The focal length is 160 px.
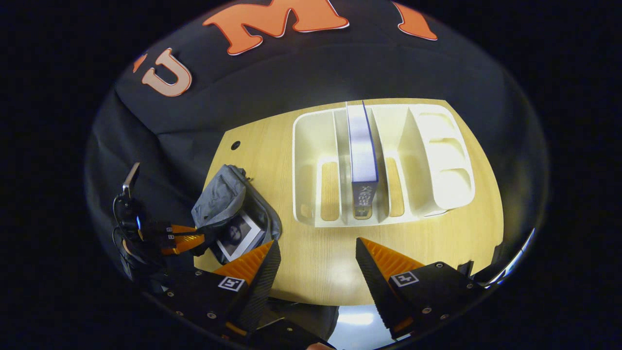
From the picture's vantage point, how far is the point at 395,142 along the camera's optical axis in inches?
13.72

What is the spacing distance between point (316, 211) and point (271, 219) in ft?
0.418

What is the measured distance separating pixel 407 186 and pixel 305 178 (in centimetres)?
24.6

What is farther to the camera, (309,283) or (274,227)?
(274,227)

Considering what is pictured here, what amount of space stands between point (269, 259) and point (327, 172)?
0.334m

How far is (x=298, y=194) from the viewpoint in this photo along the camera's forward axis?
28.5 centimetres

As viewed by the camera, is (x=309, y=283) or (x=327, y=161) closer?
(x=309, y=283)

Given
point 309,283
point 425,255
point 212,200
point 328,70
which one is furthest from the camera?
point 212,200

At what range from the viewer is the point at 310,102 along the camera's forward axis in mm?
549

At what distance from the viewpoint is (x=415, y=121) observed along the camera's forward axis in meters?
0.229

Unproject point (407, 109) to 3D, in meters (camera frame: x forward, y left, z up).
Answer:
(0.246, -0.196, 0.162)

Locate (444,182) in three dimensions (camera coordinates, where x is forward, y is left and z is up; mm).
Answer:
(194, -227, -6)

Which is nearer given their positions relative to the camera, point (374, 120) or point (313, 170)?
point (374, 120)

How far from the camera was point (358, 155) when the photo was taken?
0.536 ft

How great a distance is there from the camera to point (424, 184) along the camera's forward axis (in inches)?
8.92

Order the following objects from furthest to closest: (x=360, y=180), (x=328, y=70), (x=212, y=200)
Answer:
(x=212, y=200), (x=328, y=70), (x=360, y=180)

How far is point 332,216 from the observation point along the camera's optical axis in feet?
1.198

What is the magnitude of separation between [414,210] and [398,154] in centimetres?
17.4

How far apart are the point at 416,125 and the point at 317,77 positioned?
14.56 inches

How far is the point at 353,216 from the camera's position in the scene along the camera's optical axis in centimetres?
35.0

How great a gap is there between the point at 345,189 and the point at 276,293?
38.2 centimetres

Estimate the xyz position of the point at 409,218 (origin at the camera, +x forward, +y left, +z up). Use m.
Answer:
(0.296, -0.225, -0.104)

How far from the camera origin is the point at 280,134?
0.573 metres
